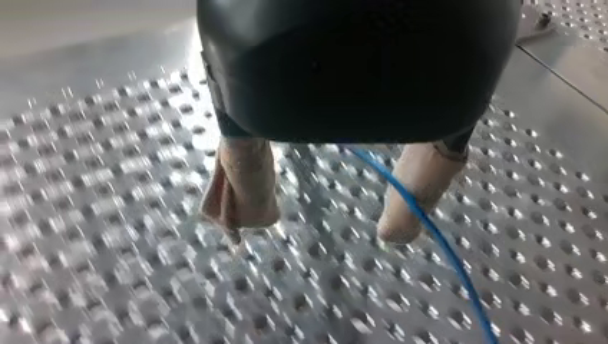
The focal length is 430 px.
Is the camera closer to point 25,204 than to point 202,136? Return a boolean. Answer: true
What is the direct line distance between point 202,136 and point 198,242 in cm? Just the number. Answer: 7.3
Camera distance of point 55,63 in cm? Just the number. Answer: 28.6
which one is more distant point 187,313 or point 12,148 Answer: point 12,148
